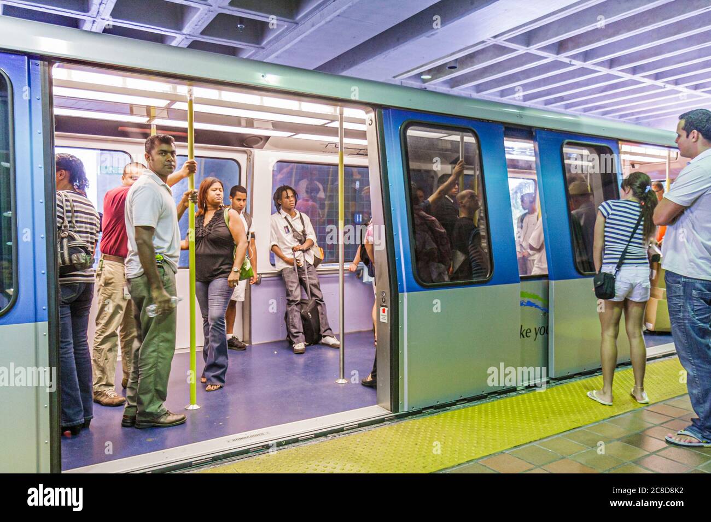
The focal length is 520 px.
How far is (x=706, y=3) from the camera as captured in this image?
237 inches

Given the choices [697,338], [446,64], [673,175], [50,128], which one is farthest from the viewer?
[446,64]

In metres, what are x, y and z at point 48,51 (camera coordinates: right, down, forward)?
(-1.62, -1.11, 2.72)

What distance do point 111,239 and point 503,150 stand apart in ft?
11.4

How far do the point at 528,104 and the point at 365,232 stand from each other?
695cm

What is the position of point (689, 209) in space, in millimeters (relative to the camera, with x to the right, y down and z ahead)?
(2304, -353, 3559)

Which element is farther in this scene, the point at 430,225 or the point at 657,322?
the point at 657,322

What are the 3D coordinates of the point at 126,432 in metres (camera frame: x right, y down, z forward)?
(-1.64, 1.24, 3.70)

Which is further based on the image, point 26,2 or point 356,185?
point 356,185

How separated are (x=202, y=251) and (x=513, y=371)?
3.02 metres

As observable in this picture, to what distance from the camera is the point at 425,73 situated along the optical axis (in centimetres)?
925

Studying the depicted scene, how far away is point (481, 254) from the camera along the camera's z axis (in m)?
4.32

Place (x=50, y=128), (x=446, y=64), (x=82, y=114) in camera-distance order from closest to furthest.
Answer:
(x=50, y=128)
(x=82, y=114)
(x=446, y=64)

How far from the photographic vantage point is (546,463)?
3234 millimetres

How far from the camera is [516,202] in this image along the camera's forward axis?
16.0 ft

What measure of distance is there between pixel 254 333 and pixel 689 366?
476 centimetres

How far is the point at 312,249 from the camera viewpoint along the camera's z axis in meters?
6.75

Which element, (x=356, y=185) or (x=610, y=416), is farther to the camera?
(x=356, y=185)

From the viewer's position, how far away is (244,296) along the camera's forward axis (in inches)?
257

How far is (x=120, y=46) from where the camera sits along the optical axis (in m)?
2.94

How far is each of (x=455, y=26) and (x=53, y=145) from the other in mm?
5082

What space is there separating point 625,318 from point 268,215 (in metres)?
4.34

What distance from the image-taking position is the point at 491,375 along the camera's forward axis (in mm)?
4387
